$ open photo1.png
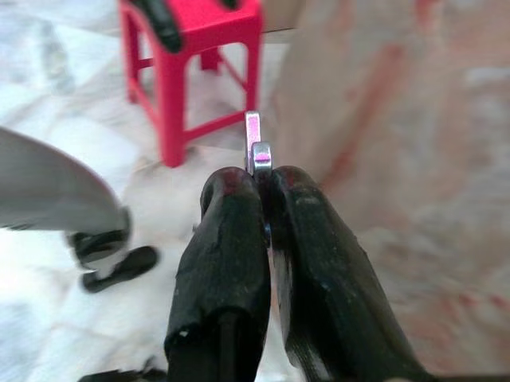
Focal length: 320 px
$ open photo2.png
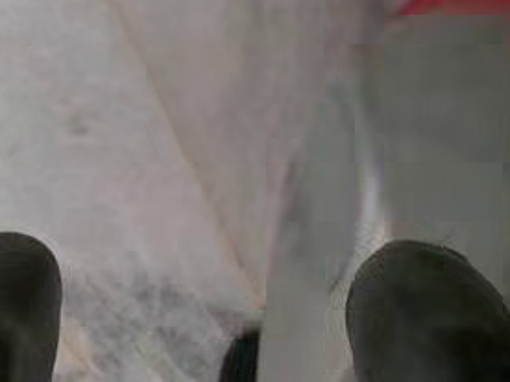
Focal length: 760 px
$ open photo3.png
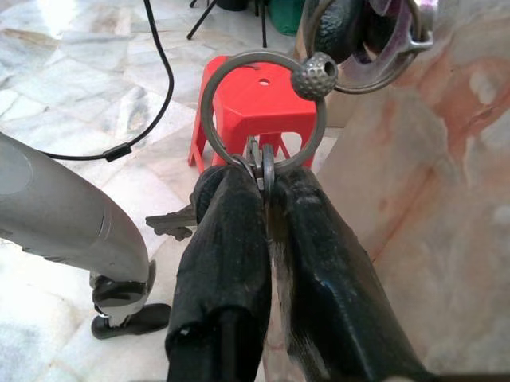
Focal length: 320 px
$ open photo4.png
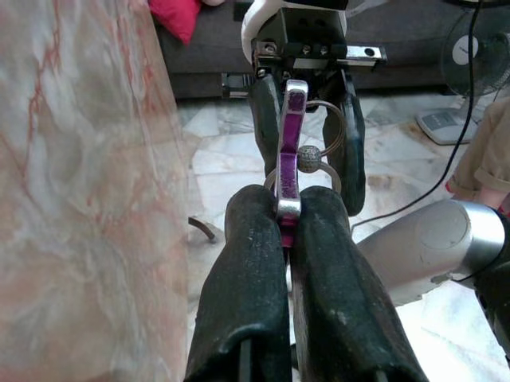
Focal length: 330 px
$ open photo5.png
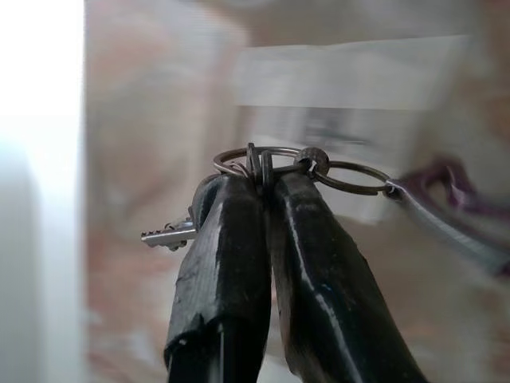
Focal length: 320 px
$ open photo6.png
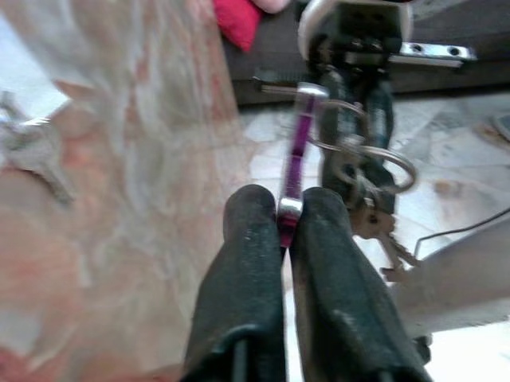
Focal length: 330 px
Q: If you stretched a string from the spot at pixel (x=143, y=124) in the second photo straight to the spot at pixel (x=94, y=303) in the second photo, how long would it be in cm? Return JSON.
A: {"answer_cm": 12.8}
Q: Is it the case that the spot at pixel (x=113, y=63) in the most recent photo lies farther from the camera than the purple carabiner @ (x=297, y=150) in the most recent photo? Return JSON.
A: {"answer": true}
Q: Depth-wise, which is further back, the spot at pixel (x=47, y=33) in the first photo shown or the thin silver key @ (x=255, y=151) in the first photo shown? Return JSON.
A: {"answer": "spot at pixel (x=47, y=33) in the first photo shown"}
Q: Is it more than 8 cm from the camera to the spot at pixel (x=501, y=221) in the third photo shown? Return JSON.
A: {"answer": true}
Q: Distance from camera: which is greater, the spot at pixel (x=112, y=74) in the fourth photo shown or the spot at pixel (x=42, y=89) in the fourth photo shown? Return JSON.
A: {"answer": "spot at pixel (x=112, y=74) in the fourth photo shown"}
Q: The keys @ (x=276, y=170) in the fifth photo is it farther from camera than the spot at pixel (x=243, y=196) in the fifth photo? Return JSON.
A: {"answer": true}
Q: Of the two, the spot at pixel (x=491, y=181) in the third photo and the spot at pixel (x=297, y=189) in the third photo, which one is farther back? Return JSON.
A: {"answer": "spot at pixel (x=491, y=181) in the third photo"}
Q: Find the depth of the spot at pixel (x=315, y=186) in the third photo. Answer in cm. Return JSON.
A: {"answer_cm": 8.0}
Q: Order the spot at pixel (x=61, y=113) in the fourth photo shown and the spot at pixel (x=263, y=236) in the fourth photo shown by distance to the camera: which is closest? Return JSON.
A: {"answer": "spot at pixel (x=263, y=236) in the fourth photo shown"}
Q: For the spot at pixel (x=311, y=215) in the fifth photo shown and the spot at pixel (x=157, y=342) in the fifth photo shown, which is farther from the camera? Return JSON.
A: {"answer": "spot at pixel (x=157, y=342) in the fifth photo shown"}
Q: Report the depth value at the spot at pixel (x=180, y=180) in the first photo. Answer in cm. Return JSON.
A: {"answer_cm": 92.9}
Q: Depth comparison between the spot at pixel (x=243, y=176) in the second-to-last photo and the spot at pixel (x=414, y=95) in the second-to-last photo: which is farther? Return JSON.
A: {"answer": "spot at pixel (x=414, y=95) in the second-to-last photo"}
